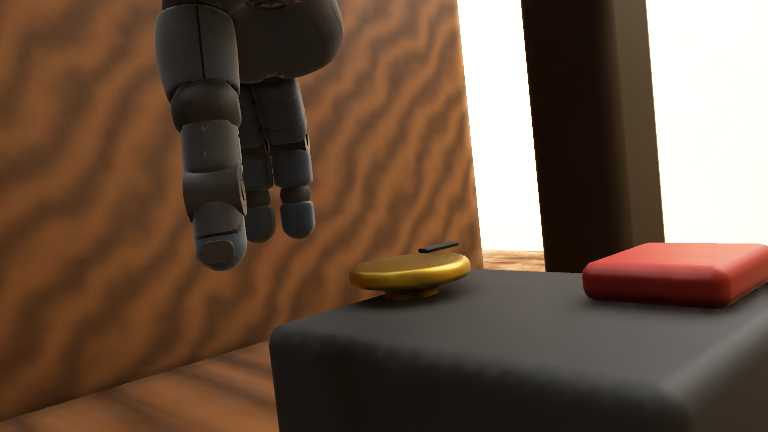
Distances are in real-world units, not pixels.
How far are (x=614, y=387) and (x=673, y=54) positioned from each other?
7.645 feet

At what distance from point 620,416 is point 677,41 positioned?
2335 mm

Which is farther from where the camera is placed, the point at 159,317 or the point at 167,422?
the point at 159,317

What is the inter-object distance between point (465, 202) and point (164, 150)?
0.346 metres

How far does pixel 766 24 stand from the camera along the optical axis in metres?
2.015

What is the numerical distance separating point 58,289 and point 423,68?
407 millimetres

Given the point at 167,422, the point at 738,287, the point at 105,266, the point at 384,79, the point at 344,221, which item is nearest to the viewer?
the point at 738,287

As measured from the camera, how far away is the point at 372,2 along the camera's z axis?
63.8 centimetres

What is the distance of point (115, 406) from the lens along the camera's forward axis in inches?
16.46

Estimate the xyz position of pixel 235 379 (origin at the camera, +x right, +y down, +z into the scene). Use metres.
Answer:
(-0.100, 0.110, 0.448)

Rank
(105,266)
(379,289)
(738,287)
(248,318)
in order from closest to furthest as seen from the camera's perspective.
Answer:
(738,287), (379,289), (105,266), (248,318)

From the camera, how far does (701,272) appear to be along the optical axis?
0.207m

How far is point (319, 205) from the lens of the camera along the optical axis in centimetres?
58.9

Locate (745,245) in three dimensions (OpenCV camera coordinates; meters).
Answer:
(0.127, 0.010, 0.235)

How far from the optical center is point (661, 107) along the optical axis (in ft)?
7.455

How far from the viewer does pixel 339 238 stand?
603 mm

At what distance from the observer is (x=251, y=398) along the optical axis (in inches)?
15.95

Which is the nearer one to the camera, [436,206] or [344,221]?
[344,221]

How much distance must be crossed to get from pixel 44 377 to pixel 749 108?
2.177 metres

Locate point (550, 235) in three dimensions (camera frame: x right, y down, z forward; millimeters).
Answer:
(118, 14, 473)

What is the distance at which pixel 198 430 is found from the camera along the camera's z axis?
14.21 inches

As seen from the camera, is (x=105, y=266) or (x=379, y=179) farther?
(x=379, y=179)

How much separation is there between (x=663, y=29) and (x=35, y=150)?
222.2cm
